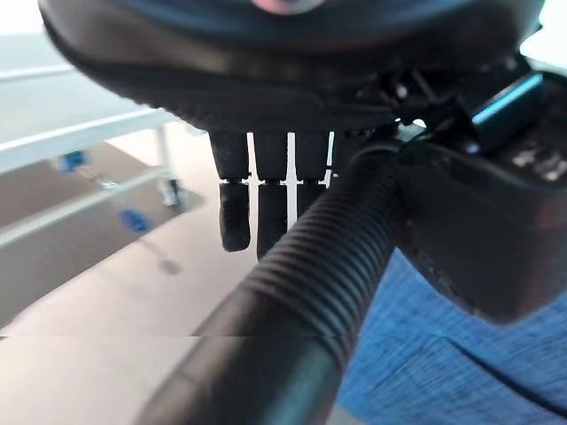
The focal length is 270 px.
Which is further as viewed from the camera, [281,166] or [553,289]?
[281,166]

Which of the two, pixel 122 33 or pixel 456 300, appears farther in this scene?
pixel 456 300

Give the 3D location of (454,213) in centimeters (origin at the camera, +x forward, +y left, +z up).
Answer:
(5.9, -3.5, 0.2)

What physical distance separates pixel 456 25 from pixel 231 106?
47 mm

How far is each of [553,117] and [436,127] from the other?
23 mm

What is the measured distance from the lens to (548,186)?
4.9 cm

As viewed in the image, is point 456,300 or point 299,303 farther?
point 456,300

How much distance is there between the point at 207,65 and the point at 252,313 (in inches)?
1.83

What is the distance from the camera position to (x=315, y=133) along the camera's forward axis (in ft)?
0.349

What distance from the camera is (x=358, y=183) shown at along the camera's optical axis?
0.065 m

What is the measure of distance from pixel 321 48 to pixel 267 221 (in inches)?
3.43

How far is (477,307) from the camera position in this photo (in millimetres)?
66

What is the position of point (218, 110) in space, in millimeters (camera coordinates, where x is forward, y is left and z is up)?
(68, 19, 28)

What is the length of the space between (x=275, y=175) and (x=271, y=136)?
0.022 m

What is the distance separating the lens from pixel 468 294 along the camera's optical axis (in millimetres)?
66

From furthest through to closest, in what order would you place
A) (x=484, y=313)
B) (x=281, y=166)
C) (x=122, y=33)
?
(x=281, y=166) > (x=484, y=313) > (x=122, y=33)

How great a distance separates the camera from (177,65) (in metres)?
0.051

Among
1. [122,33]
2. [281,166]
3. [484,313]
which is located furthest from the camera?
[281,166]

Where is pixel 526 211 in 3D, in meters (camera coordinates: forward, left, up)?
(0.050, -0.043, 0.002)

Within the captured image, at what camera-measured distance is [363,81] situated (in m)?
0.057

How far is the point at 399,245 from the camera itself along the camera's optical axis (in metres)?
0.071

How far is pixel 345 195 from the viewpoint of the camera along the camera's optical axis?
6.3 centimetres
